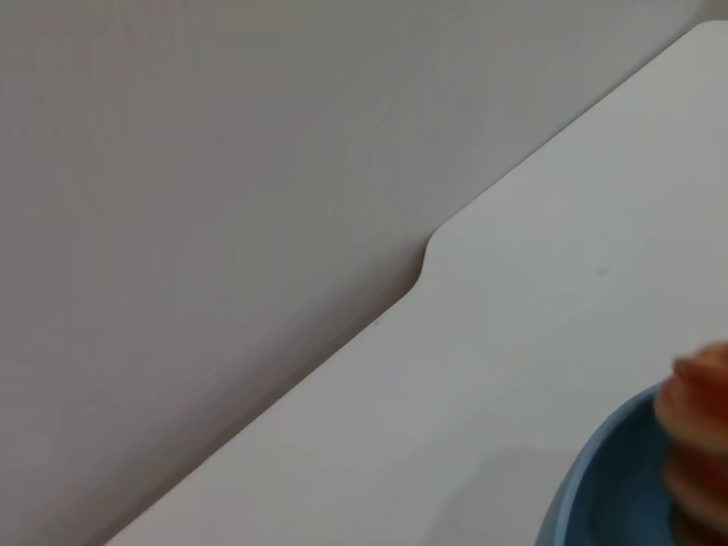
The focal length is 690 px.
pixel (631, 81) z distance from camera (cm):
56
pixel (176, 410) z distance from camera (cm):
35
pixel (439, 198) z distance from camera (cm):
44
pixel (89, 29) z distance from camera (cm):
23
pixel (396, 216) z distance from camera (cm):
42
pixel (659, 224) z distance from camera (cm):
45
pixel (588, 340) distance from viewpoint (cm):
39
